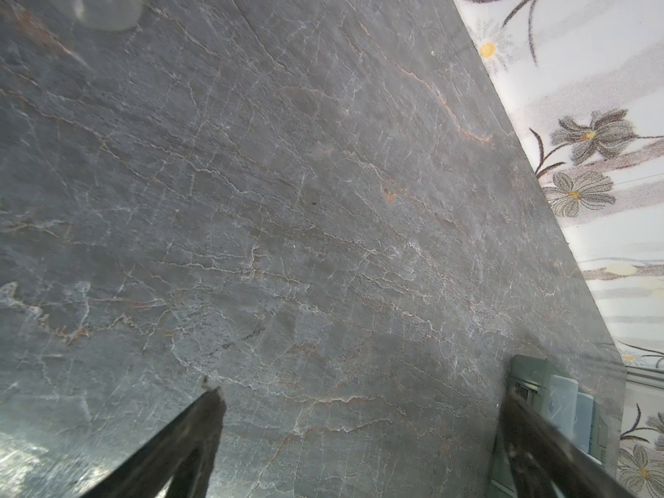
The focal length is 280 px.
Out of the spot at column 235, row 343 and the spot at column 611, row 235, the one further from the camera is the spot at column 611, row 235.
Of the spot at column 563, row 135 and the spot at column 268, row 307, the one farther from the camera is the spot at column 563, row 135.
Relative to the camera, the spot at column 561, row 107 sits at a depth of 37.7cm.
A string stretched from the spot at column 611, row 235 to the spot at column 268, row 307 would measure 62.6cm.
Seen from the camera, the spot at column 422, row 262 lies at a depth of 27.9cm.
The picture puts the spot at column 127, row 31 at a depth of 16.8cm.
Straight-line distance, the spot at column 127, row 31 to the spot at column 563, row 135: 53.5cm.
